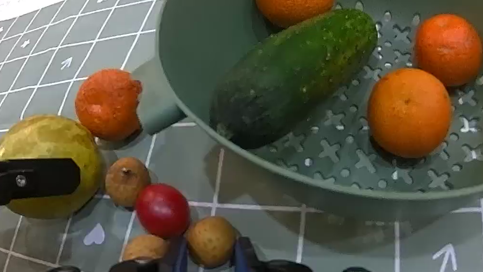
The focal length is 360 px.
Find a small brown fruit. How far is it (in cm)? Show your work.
Position in the image: (211, 241)
Endpoints: (202, 267), (217, 216)
Size in pixels = sqrt((217 - 202)**2 + (267 - 216)**2) = 53 px
Physical size ~ 2.3 cm
Distance from the camera = focal length * physical size / size in pixels = 360 * 2.3 / 53 = 15.6 cm
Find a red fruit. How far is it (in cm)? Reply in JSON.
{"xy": [162, 210], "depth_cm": 17.5}
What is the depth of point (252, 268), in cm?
11.0
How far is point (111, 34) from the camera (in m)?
0.303
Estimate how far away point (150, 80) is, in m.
0.132
